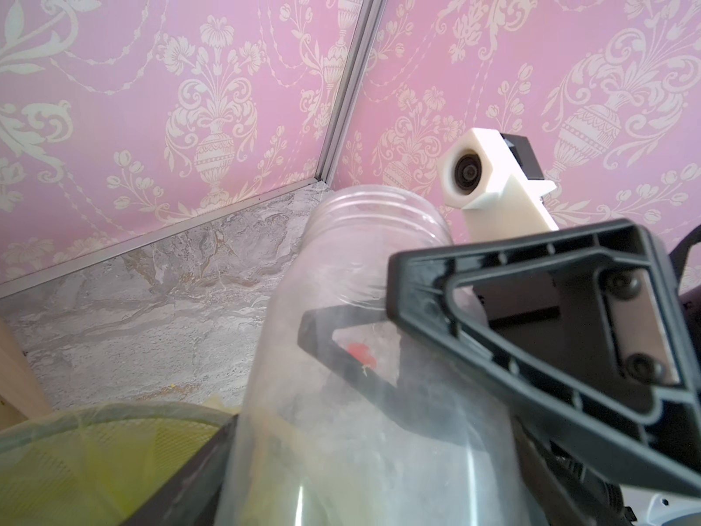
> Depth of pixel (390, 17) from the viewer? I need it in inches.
Roughly 23.7 inches
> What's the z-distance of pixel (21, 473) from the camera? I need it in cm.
Roughly 14.6 centimetres
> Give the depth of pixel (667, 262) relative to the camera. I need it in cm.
Roughly 7.8 centimetres
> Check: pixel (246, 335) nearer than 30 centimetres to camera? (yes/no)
No
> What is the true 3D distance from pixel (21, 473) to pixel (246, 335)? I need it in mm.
Roughly 344 millimetres
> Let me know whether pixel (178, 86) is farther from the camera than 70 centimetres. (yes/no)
No
